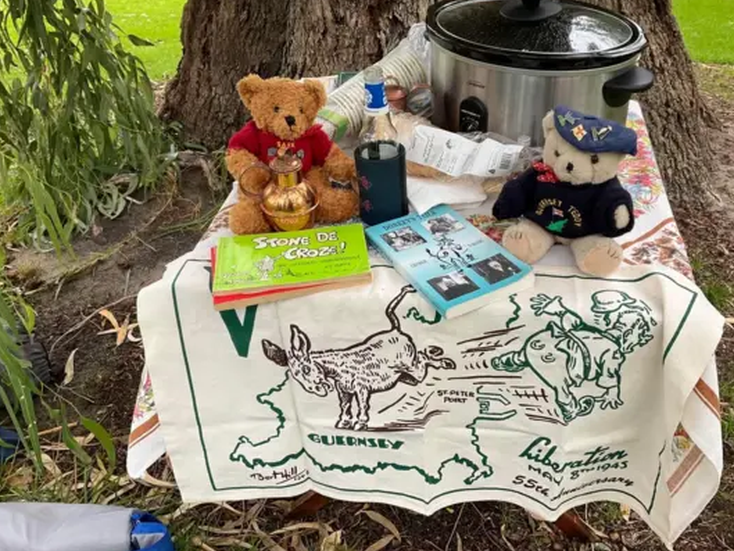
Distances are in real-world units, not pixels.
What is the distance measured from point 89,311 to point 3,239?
1.87 feet

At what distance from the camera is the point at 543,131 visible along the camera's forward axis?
1152mm

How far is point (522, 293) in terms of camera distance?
1.02m

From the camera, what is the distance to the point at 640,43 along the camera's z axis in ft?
3.96

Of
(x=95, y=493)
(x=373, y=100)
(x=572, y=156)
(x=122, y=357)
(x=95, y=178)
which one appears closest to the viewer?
(x=572, y=156)

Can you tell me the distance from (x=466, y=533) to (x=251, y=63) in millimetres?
1851

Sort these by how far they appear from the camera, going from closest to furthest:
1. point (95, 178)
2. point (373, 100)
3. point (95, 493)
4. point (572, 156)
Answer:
1. point (572, 156)
2. point (373, 100)
3. point (95, 493)
4. point (95, 178)

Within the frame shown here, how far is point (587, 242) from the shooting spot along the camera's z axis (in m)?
1.04

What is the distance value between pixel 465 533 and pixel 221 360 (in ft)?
2.61

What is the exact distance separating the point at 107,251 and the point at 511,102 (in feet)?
5.54

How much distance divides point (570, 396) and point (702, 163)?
180cm

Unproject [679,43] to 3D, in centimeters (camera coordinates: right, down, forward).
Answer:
(110, -82, 230)

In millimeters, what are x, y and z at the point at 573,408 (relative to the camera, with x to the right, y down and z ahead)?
(339, 218, 1083)

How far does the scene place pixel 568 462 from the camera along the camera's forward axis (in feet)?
3.80

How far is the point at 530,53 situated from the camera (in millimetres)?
1138

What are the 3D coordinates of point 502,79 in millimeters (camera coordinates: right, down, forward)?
(250, -359, 1201)

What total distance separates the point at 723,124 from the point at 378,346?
2800mm

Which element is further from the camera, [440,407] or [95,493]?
[95,493]

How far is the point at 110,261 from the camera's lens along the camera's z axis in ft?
7.78

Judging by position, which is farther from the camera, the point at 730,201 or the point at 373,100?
the point at 730,201

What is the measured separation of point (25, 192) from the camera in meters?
2.47

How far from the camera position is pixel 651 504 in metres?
1.17

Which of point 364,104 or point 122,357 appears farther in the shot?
point 122,357
